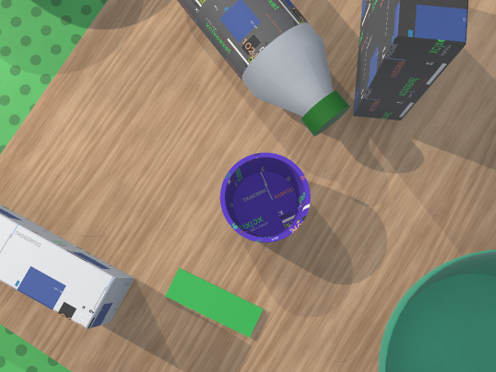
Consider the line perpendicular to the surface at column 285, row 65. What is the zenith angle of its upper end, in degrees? 30
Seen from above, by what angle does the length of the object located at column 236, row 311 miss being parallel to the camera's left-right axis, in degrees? 26
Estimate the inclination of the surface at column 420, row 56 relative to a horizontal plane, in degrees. 90
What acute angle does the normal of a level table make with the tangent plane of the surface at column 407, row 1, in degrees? 90
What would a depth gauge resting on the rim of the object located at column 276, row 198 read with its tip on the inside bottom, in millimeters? 36
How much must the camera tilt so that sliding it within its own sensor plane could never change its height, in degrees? 8
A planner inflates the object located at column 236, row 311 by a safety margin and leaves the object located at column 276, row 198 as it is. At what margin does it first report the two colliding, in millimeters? 38
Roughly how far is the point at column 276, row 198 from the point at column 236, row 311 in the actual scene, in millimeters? 79
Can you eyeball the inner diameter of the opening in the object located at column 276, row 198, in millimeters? 50
